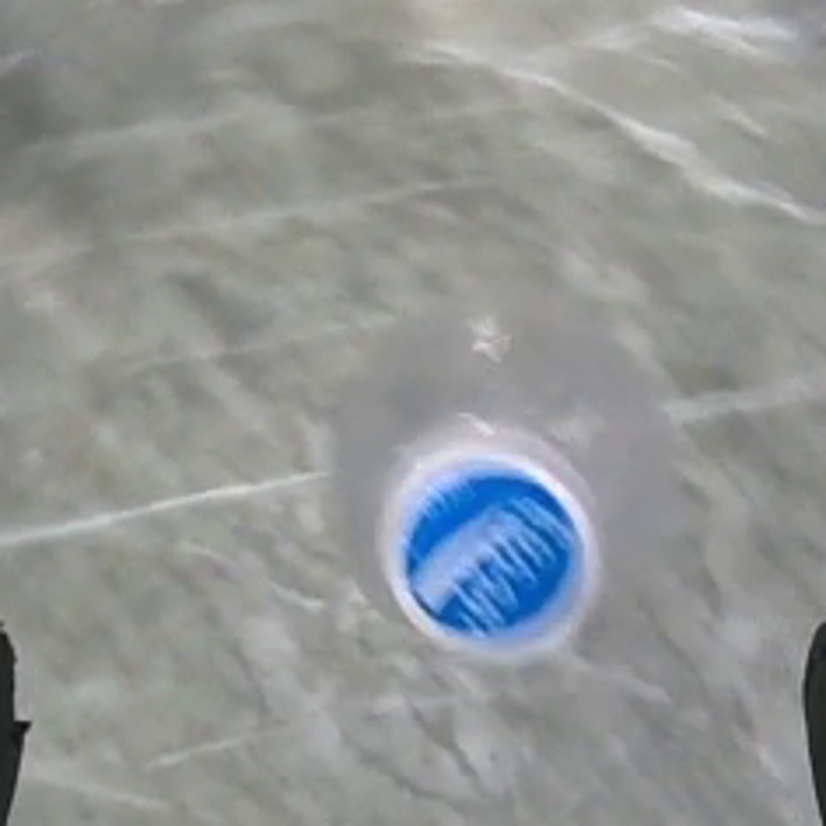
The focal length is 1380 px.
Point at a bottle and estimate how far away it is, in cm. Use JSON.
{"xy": [505, 488], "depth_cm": 40.1}
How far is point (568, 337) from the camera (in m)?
0.393
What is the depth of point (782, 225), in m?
0.386
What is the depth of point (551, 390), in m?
0.396
